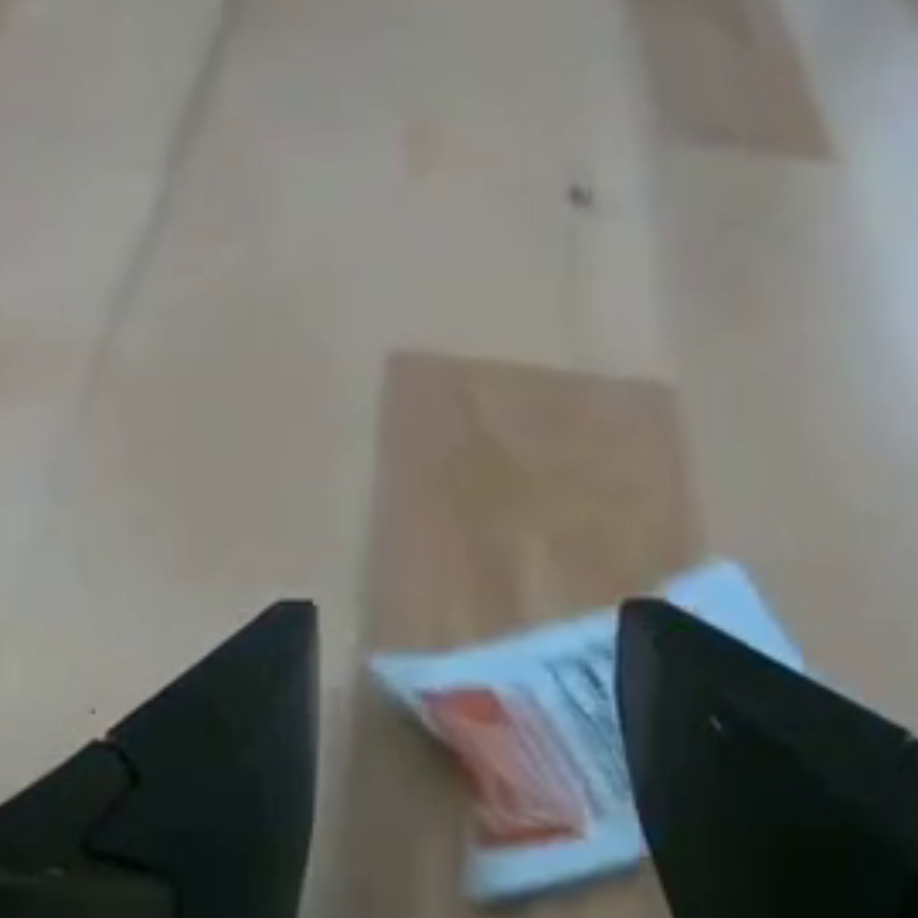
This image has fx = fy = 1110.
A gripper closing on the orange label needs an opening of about 1 centimetre.
